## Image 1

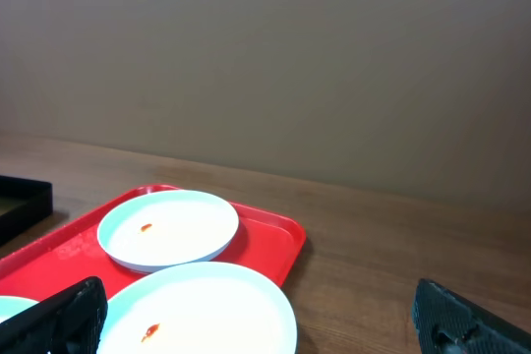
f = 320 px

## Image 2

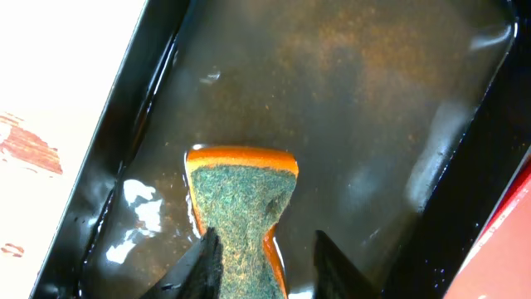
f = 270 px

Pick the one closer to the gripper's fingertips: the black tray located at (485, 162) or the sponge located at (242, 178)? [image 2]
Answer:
the sponge
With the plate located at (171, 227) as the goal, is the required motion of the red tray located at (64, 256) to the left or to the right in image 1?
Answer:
right
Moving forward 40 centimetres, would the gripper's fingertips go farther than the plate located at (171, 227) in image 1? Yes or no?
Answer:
yes
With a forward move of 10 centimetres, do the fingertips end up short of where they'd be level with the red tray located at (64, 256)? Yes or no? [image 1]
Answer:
yes
